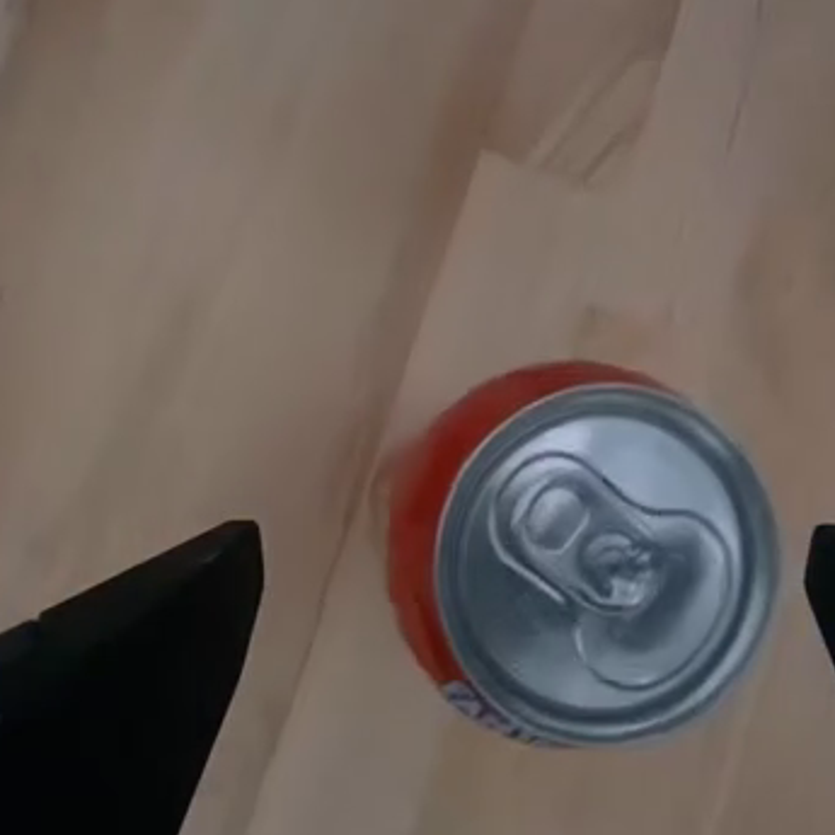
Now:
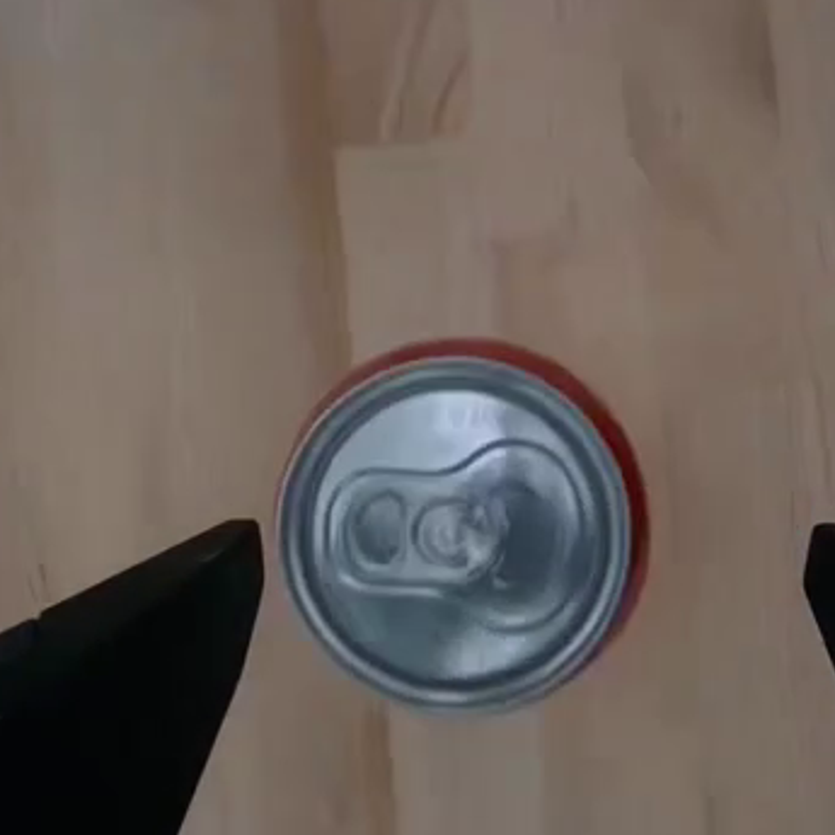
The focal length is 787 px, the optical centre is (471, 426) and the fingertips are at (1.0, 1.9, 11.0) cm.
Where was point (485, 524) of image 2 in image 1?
[644, 573]
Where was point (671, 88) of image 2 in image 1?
[790, 252]
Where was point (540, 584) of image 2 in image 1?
[643, 649]
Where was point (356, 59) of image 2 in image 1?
[538, 84]
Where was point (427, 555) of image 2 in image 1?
[581, 566]
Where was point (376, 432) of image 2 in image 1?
[596, 431]
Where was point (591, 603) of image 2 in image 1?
[677, 698]
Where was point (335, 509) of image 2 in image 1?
[526, 470]
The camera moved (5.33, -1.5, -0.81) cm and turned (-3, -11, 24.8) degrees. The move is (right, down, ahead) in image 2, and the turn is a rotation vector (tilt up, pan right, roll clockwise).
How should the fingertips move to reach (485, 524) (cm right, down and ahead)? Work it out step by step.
Same point in image 1: (644, 573)
Lens distortion: small
Without the rotation = (644, 573) rotated by (3, 11, -24.8) degrees = (846, 416)
Shift in x = 846 - 485 = 361 px
Pixels from centre = 846 - 471 = 375 px
Depth = (focal length * move right - pixels from centre * move ahead) / shift = (787 * 5.33 - 375 * (-0.81)) / 361 = (4194.71 - (-303.75)) / 361 = 4498.46 / 361 = 12.5 cm
Right of the camera = (x - centre x) * depth / focal length = (485 - 471) * 12.5 / 787 = 0.2 cm
Down from the camera = (y - centre y) * depth / focal length = (524 - 426) * 12.5 / 787 = 1.6 cm
From the fingertips = (right, down, depth) - fingertips = (0.2, 1.6, 12.5) - (1.0, 1.9, 11.0) = (-0.8, -0.3, 1.5) cm
Is that point where the fingertips would close? maybe
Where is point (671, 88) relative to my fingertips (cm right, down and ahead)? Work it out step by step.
Same point in image 1: (790, 252)
Lens distortion: small
Without the rotation = (790, 252) rotated by (3, 11, -24.8) degrees = (857, 25)
Shift in x = 857 - 671 = 186 px
Pixels from centre = 857 - 471 = 386 px
Depth = (focal length * move right - pixels from centre * move ahead) / shift = (787 * 5.33 - 386 * (-0.81)) / 186 = (4194.71 - (-312.66)) / 186 = 4507.37 / 186 = 24.2 cm
Right of the camera = (x - centre x) * depth / focal length = (671 - 471) * 24.2 / 787 = 6.1 cm
Down from the camera = (y - centre y) * depth / focal length = (88 - 426) * 24.2 / 787 = -10.4 cm
From the fingertips = (right, down, depth) - fingertips = (6.1, -10.4, 24.2) - (1.0, 1.9, 11.0) = (5.1, -12.3, 13.2) cm
Is that point where the fingertips would close? no
